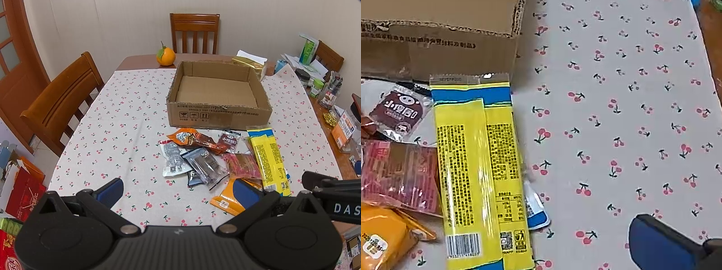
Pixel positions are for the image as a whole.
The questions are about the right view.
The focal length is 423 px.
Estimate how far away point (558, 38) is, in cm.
48.2
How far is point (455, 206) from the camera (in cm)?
31.3
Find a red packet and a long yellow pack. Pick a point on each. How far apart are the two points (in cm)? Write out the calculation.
Red packet: pixel (402, 174), depth: about 31.7 cm
Long yellow pack: pixel (483, 181), depth: about 32.3 cm
Difference across the image: about 6.2 cm
Depth difference = 32.3 - 31.7 = 0.6 cm
Straight-line distance = sqrt(difference across the image^2 + depth difference^2) = sqrt(6.2^2 + 0.6^2) = 6.2 cm
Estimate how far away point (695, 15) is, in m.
0.502
